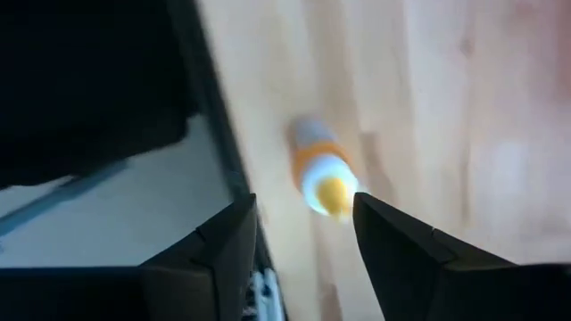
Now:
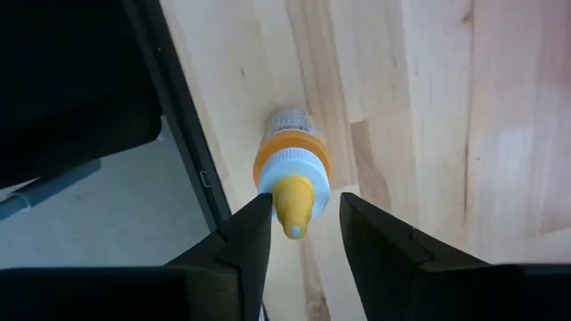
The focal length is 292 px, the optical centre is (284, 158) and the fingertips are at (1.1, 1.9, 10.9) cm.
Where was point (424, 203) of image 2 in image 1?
[427, 207]
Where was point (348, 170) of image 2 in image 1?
[360, 175]
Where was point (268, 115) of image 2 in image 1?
[291, 123]
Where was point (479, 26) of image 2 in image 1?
[478, 52]
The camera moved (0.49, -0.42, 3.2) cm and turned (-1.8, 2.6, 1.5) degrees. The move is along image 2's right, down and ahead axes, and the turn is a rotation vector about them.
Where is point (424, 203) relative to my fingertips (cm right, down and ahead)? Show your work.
In image 1: (427, 207)
Lens distortion: small, but the point shifts too little to triangulate reliably
Estimated depth: about 22.4 cm
Right of the camera = (x - centre x) * depth / focal length = (424 - 284) * 22.4 / 292 = 10.7 cm
Down from the camera = (y - centre y) * depth / focal length = (203 - 158) * 22.4 / 292 = 3.5 cm
From the fingertips = (right, down, depth) - fingertips = (10.7, 3.5, 22.4) - (1.1, 1.9, 10.9) = (9.6, 1.6, 11.5) cm
Would closing now pinch that exact spot? no
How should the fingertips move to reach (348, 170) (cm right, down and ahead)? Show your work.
In image 1: (360, 175)
Lens distortion: small
Corrected for the turn = (360, 175) rotated by (1.8, -2.6, -1.5) degrees = (346, 164)
Disparity in y = 164 - 170 = -6 px, too small to triangulate
Estimated depth: about 20.9 cm
Right of the camera = (x - centre x) * depth / focal length = (348 - 284) * 20.9 / 292 = 4.6 cm
Down from the camera = (y - centre y) * depth / focal length = (170 - 158) * 20.9 / 292 = 0.9 cm
From the fingertips = (right, down, depth) - fingertips = (4.6, 0.9, 20.9) - (1.1, 1.9, 10.9) = (3.5, -1.0, 10.0) cm
Would closing now pinch that exact spot? no
